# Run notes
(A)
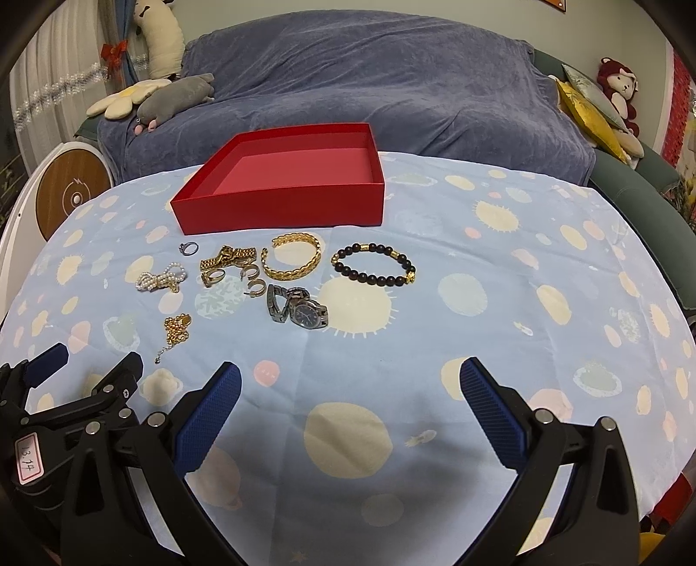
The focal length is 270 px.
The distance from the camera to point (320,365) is 0.177 m.
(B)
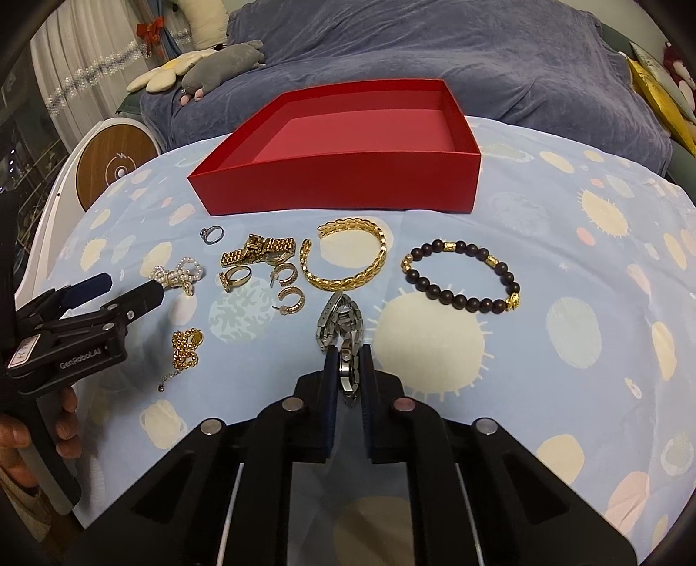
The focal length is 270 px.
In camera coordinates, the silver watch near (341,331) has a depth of 0.140 m.
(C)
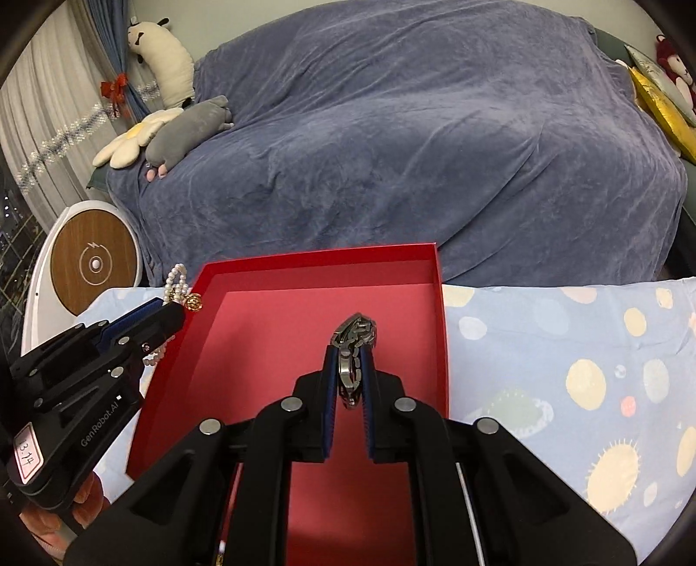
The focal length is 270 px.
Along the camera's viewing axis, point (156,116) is 0.845 m out.
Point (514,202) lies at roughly 0.537 m from the camera.
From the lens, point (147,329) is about 0.113 m away.
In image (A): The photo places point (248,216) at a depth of 0.266 m.
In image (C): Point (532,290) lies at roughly 0.213 m from the camera.
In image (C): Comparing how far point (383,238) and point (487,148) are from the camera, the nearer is point (487,148).
